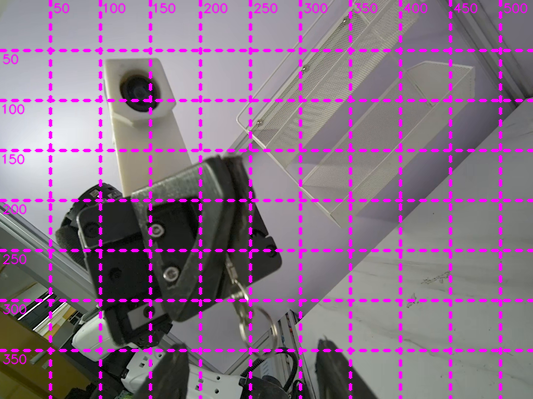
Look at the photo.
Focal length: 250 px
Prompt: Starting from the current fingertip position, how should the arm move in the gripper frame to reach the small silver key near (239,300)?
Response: left 0.003 meters; up 0.017 meters; forward 0.008 meters

